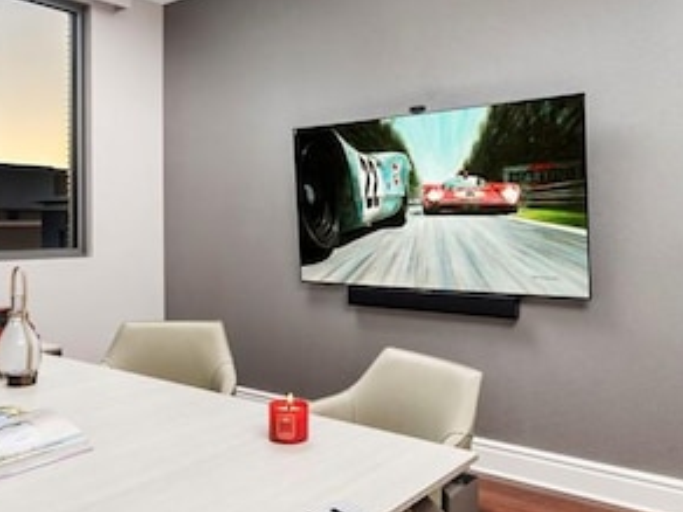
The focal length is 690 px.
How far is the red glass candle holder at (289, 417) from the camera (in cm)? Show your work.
Edge pixels: (288, 395), (288, 445)
Physical span ≈ 12.8 cm
Span in pixels = 445 - 395 = 50 px
Distance = focal length · physical span / span in pixels = 690 · 12.8 / 50 = 176.6 cm
